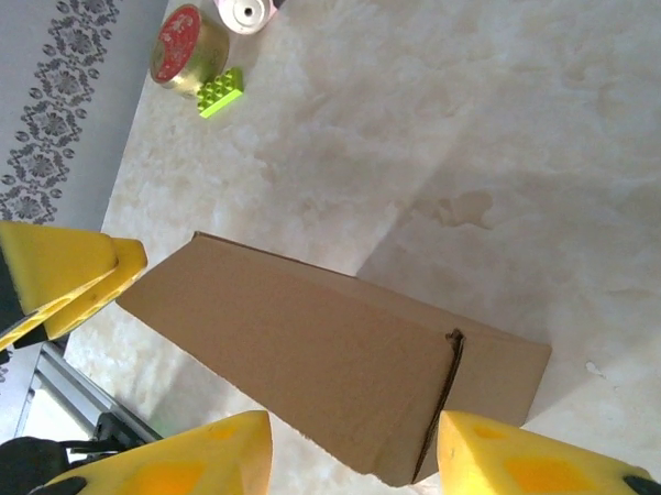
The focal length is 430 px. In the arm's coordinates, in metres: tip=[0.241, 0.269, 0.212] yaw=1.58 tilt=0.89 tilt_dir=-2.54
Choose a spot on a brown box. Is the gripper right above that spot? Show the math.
Brown box: at (357, 363)
Where the gripper would land: (547, 396)
Gap right in the image ~ -0.027 m
Gap up in the image ~ 0.016 m
Image right, in the arm's axes = (cos(yaw), sin(yaw)) = (cos(1.58), sin(1.58)) = (-0.009, 1.000)
Image up, in the arm's axes = (-sin(yaw), cos(yaw)) = (-1.000, -0.009)
Move = gap right * image right + gap up * image up = -0.027 * (-0.009, 1.000) + 0.016 * (-1.000, -0.009) = (-0.016, -0.027) m
New position = tip + move = (0.241, 0.269) + (-0.016, -0.027) = (0.225, 0.242) m
Length of the move = sqrt((-0.016)**2 + (-0.027)**2) = 0.031 m
Lined up (within 0.02 m)? 0.031 >= 0.02, so no
